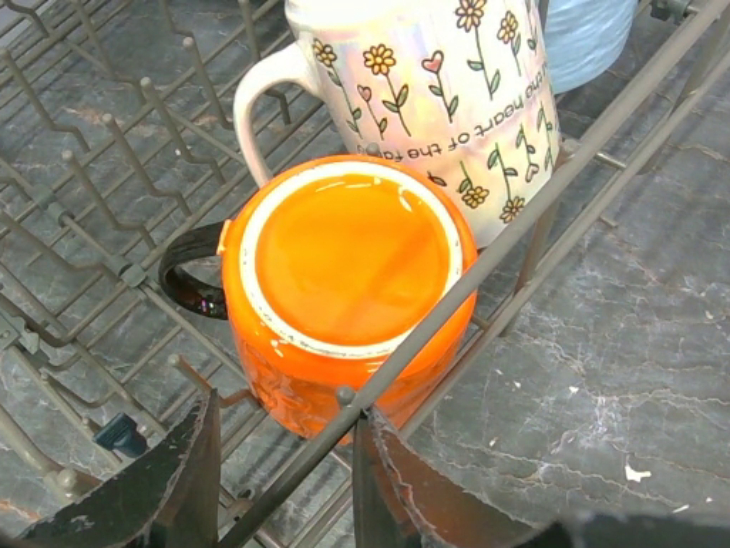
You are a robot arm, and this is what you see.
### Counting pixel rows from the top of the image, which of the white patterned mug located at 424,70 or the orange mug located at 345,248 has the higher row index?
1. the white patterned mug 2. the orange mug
2

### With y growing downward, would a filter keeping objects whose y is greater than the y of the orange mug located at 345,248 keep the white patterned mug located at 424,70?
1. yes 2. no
2

